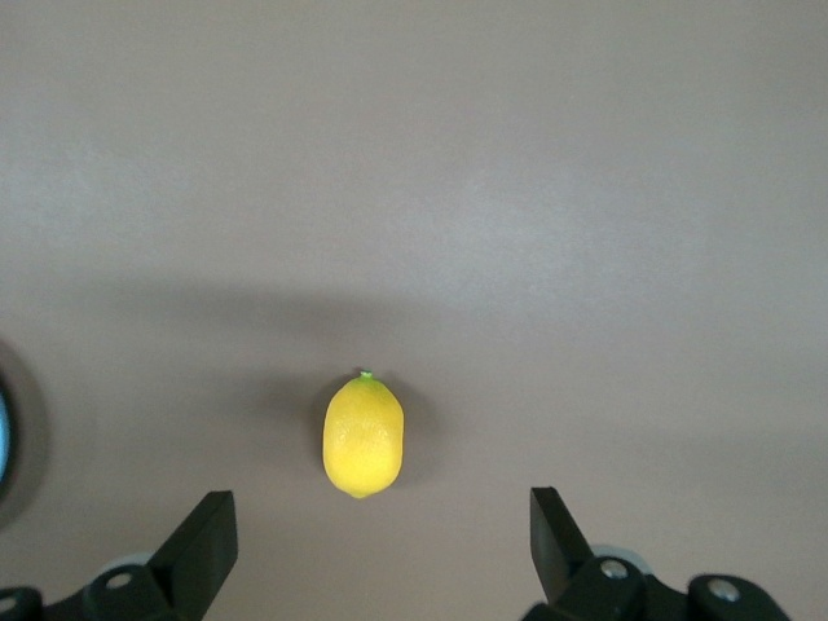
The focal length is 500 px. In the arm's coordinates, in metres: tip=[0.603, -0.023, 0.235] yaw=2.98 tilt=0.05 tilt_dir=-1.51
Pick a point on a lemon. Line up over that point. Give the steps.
Lemon: at (364, 419)
Going straight down, the gripper lands at: (404, 367)
Error right in the image ≈ -0.026 m
Error up in the image ≈ -0.025 m
Image right, in the arm's axes = (cos(yaw), sin(yaw)) = (cos(2.98), sin(2.98)) = (-0.987, 0.161)
Image up, in the arm's axes = (-sin(yaw), cos(yaw)) = (-0.161, -0.987)
Move = error right * image right + error up * image up = -0.026 * (-0.987, 0.161) + (-0.025) * (-0.161, -0.987) = (0.030, 0.020) m
New position = tip + move = (0.603, -0.023) + (0.030, 0.020) = (0.633, -0.003) m
Distance to move = sqrt(0.030^2 + 0.020^2) = 0.036 m
Lined up before moving (within 0.02 m)? 0.036 >= 0.02, so no
